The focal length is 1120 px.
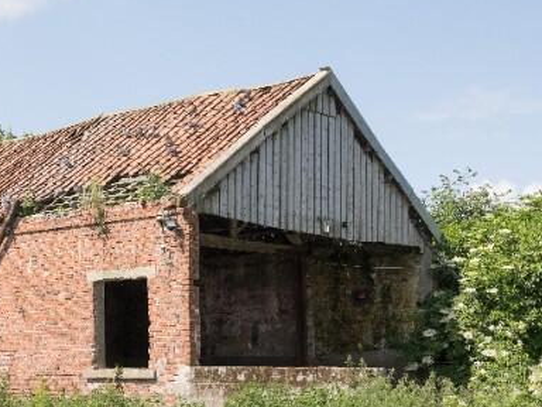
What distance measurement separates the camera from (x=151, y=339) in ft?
48.0

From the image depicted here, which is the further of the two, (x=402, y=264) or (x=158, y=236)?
(x=402, y=264)

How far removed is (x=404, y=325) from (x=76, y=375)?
5772 mm

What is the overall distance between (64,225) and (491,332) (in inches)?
254

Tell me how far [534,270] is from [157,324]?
563cm

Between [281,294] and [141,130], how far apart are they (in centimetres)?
356

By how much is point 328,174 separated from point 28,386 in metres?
5.53

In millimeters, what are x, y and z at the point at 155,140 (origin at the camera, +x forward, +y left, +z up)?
(16992, 1740, 954)

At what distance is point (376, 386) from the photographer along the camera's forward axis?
12.3 m

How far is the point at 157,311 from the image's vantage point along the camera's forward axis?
14671 mm

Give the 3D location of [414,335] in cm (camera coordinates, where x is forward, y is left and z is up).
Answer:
(1810, -221, -208)

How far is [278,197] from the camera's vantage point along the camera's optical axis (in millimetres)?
16421

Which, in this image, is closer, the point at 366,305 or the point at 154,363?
the point at 154,363

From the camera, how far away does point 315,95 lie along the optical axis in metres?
17.1

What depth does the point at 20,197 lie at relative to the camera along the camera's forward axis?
1682 cm

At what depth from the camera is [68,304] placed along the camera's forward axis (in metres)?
15.8

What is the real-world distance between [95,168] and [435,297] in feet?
19.0

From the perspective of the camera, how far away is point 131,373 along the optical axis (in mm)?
14709

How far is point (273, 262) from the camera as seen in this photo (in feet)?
61.8

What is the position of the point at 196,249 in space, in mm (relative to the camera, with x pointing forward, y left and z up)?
(14748, 972, -603)

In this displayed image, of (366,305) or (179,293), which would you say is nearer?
(179,293)
